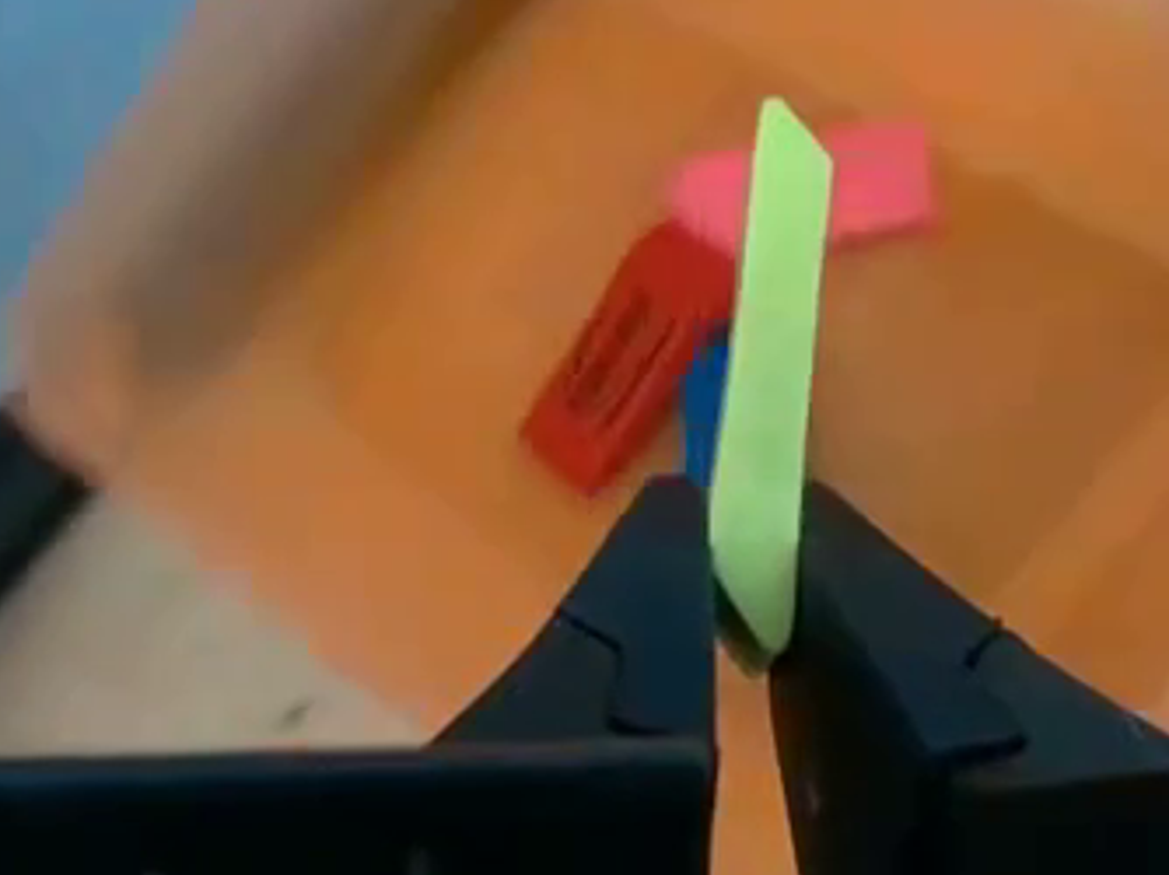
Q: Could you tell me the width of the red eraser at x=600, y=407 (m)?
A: 0.022 meters
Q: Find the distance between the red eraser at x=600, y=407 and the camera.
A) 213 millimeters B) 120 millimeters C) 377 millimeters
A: A
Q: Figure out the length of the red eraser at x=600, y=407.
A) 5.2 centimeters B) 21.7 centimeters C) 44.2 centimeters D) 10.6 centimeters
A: A
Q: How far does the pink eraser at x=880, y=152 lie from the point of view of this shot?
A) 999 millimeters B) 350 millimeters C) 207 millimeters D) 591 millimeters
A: C
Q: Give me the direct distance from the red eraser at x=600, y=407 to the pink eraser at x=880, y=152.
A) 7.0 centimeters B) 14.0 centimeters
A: A
